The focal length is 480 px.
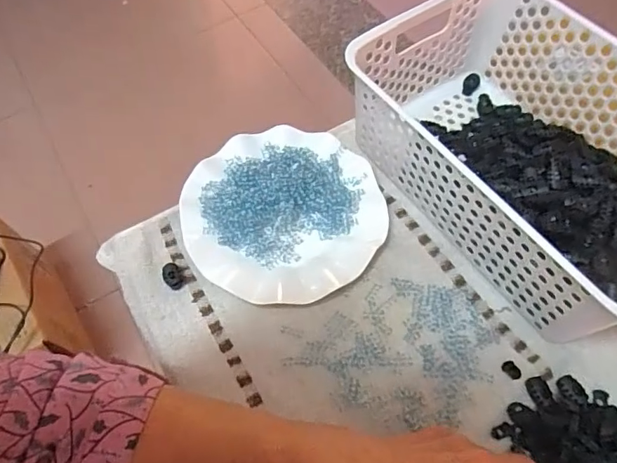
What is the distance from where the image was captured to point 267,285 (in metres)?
0.420

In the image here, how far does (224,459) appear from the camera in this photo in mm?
306

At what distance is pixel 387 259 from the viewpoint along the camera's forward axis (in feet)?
1.459

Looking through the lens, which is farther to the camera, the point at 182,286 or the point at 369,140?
the point at 369,140

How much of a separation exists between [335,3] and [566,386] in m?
1.241

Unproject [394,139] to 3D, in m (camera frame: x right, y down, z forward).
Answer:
(0.074, -0.081, 0.426)

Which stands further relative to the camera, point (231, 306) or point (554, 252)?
point (231, 306)

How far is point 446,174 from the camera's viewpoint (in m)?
0.388

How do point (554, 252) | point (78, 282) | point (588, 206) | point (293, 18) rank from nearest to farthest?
point (554, 252), point (588, 206), point (78, 282), point (293, 18)

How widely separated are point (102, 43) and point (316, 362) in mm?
1545

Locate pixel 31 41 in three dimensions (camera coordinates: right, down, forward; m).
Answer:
(-0.962, -0.656, 1.598)

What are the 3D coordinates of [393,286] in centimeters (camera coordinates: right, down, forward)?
(7.4, 4.8, 43.3)

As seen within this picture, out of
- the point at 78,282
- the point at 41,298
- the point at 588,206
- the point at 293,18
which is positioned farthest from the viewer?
the point at 293,18

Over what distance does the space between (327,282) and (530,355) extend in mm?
174

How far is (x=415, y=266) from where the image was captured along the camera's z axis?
44.3cm

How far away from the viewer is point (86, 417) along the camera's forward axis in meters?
0.315

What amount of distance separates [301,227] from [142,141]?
1.445 metres

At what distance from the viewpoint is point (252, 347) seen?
40.7 cm

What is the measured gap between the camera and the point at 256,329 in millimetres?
414

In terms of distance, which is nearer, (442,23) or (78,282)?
(442,23)

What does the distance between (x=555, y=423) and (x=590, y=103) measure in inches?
11.47

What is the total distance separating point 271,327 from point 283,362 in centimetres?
3.1

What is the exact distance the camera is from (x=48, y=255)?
0.994 m
